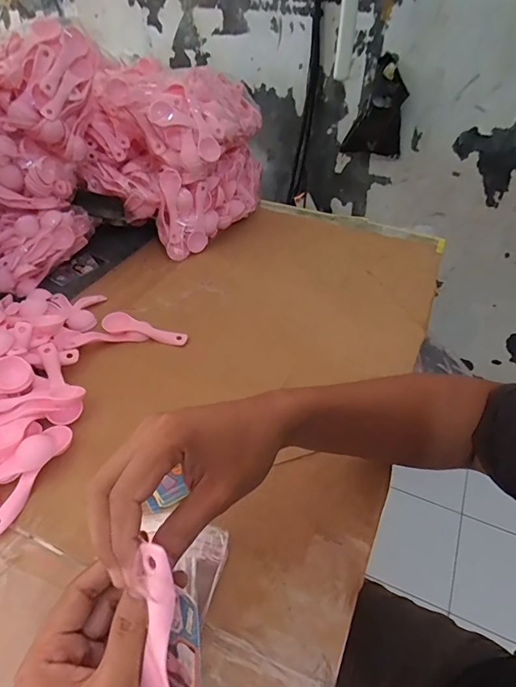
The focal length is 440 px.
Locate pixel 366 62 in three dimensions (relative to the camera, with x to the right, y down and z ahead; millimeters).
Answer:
(256, -663, 1037)

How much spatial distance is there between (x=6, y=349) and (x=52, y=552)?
223 millimetres

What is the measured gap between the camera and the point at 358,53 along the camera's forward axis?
3.388 feet

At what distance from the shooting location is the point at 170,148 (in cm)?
68.5

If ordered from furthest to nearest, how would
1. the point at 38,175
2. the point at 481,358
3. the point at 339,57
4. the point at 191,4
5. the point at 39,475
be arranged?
the point at 481,358, the point at 191,4, the point at 339,57, the point at 38,175, the point at 39,475

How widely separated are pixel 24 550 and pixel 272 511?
0.213 meters

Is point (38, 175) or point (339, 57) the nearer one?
point (38, 175)

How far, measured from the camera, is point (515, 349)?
1.331m

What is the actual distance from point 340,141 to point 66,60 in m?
0.747

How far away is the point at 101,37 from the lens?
1.295m

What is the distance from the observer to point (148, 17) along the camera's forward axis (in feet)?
3.931

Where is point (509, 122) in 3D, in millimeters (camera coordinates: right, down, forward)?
(612, -539, 1071)

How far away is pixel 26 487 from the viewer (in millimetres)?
405

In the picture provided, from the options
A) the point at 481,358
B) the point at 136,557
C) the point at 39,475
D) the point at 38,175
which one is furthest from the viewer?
the point at 481,358

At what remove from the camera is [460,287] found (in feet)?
4.197

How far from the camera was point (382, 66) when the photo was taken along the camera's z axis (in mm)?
1018

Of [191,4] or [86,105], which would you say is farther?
[191,4]

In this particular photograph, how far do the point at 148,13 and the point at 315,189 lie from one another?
25.64 inches

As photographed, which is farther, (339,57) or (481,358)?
(481,358)

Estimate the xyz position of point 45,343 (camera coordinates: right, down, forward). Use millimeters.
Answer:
(-254, 0, 526)

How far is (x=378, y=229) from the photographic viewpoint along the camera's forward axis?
0.849 metres

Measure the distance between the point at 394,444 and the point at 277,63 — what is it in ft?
3.581

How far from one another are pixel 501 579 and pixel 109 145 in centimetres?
134.1
